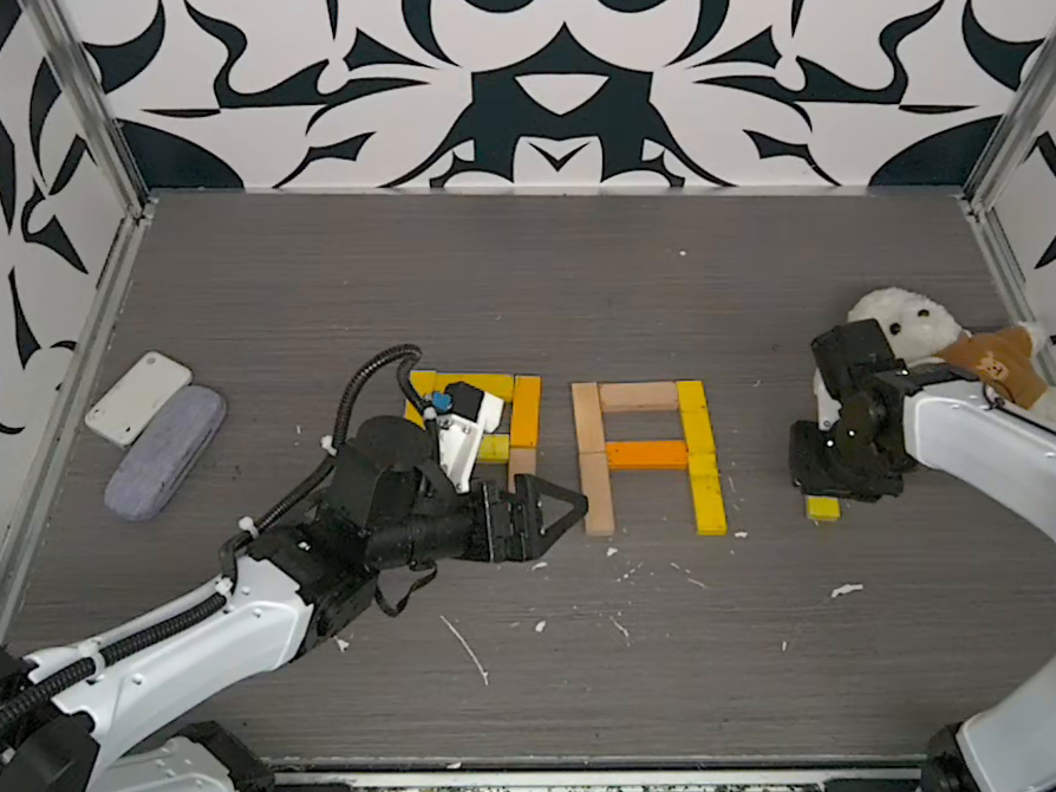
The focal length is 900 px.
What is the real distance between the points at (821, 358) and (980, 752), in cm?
32.3
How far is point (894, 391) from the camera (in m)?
0.680
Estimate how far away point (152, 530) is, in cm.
92.7
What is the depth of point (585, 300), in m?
1.131
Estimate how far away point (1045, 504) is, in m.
0.539
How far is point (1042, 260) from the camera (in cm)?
115.6
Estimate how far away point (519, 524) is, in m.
0.708
